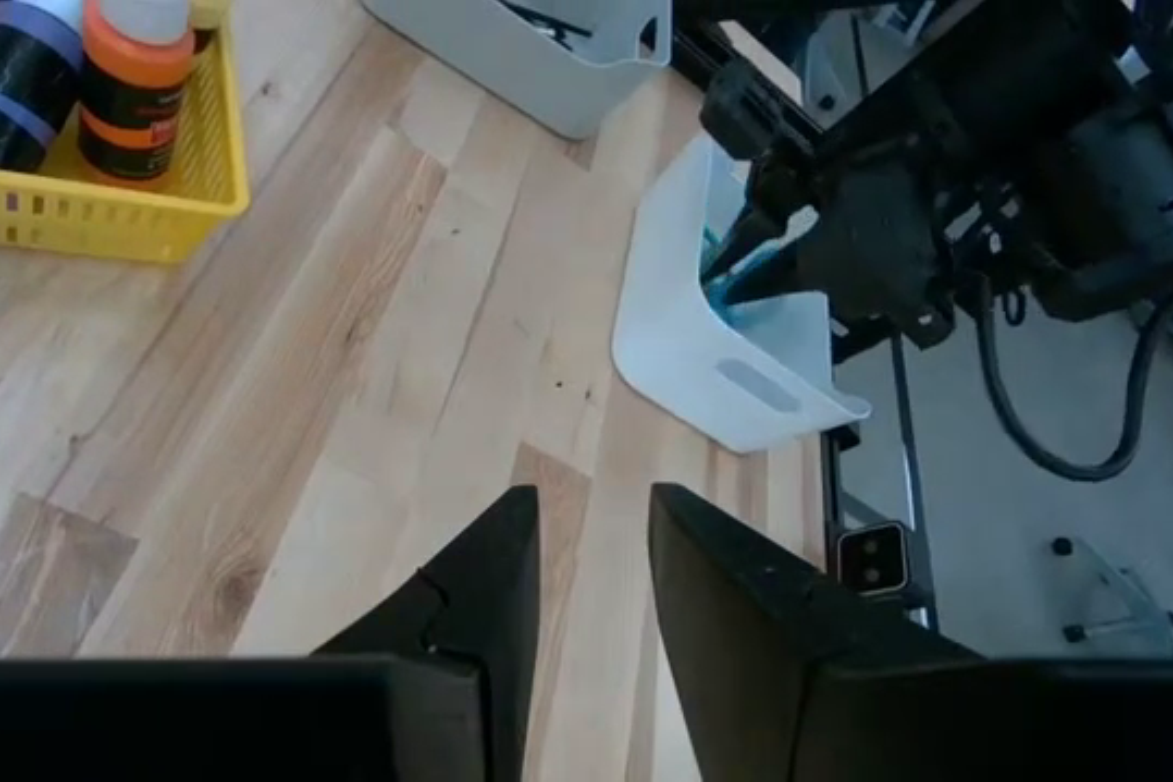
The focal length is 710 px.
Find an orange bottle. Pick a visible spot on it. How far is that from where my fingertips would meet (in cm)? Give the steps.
Where the fingertips would meet: at (605, 520), depth: about 11.0 cm
Orange bottle: at (136, 75), depth: about 24.0 cm
Ahead = object depth - fingertip depth = 24.0 - 11.0 = 13.0 cm
Right of the fingertips: about -14.9 cm
Down from the fingertips: about -13.0 cm
Total distance = sqrt(ahead^2 + right^2 + down^2) = sqrt(13.0^2 + (-14.9)^2 + (-13.0)^2) = 23.7 cm
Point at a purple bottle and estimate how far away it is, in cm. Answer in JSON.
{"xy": [5, 103], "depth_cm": 23.8}
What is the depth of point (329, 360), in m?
0.316
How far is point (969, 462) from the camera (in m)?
2.584
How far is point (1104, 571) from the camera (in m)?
2.767
